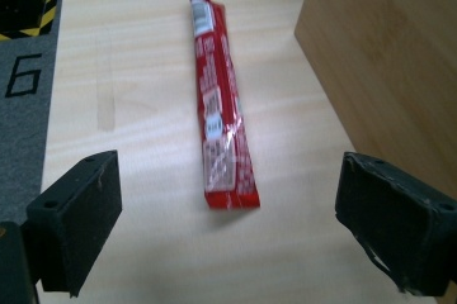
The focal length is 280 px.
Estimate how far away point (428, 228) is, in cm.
6.2
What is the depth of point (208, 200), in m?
0.122
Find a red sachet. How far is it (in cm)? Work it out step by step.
Pixel: (222, 119)
Endpoints: (196, 108), (239, 101)
Apparent size = √((239 - 196)² + (108 - 101)²) = 44 px
Real size ≈ 2.3 cm
Distance = focal length · real size / apparent size = 280 · 2.3 / 44 = 14.6 cm
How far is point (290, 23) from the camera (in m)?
0.183
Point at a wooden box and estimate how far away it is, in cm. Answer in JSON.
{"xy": [399, 81], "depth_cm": 10.3}
